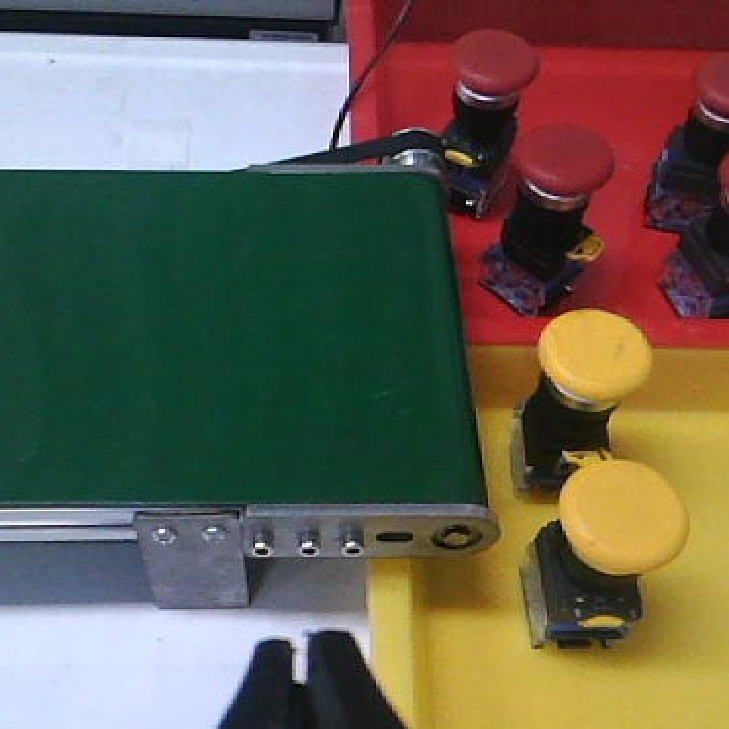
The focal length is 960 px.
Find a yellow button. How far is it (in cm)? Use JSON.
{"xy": [624, 518], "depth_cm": 28.7}
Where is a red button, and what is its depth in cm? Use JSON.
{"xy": [496, 63], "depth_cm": 40.6}
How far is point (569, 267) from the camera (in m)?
0.404
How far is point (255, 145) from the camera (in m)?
0.490
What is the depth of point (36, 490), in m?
0.297
